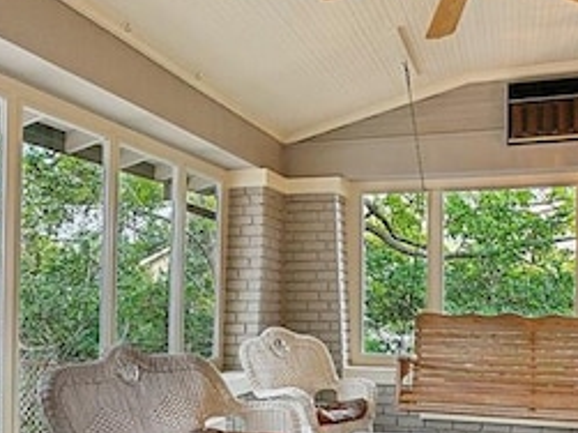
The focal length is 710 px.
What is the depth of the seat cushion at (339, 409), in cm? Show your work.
Edge pixels: (316, 413), (369, 409)
Physical size ~ 35.6 cm
Size in pixels = sqrt((369 - 316)**2 + (413 - 409)**2) = 53 px
Distance = focal length * physical size / size in pixels = 710 * 35.6 / 53 = 476.9 cm
